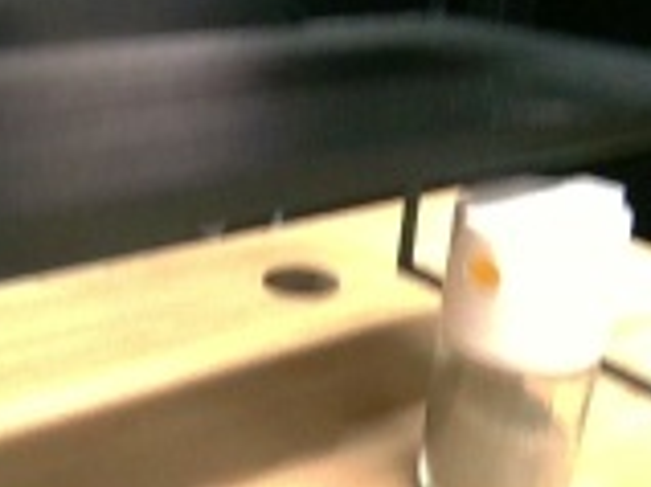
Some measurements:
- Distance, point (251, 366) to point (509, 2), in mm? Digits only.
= 1291
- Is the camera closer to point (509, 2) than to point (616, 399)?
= No.
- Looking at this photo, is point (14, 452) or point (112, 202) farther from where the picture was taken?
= point (14, 452)
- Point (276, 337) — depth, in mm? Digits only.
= 364
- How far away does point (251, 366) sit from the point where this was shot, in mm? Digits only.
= 338
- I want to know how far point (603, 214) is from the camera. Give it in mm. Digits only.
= 252
